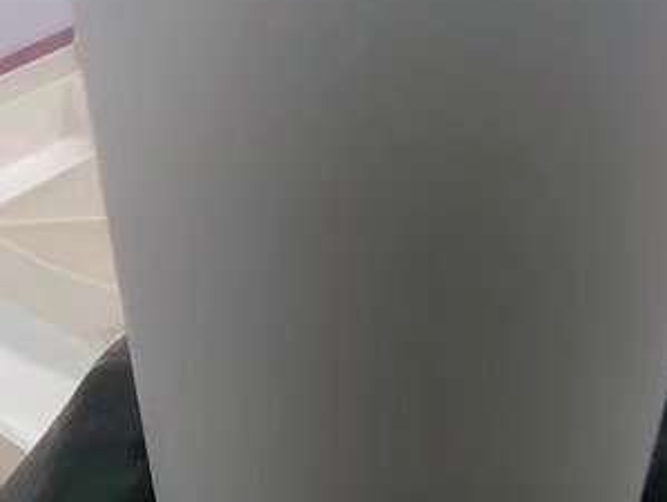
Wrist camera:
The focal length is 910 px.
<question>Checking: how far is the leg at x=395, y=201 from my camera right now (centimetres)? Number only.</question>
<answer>6</answer>
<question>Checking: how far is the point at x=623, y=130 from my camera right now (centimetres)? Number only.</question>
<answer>6</answer>
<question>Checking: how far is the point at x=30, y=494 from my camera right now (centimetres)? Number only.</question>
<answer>6</answer>
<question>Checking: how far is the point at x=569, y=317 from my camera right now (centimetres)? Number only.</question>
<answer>6</answer>
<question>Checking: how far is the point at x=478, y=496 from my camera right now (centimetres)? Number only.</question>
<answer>6</answer>
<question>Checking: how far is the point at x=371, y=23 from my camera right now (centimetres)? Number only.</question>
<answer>5</answer>
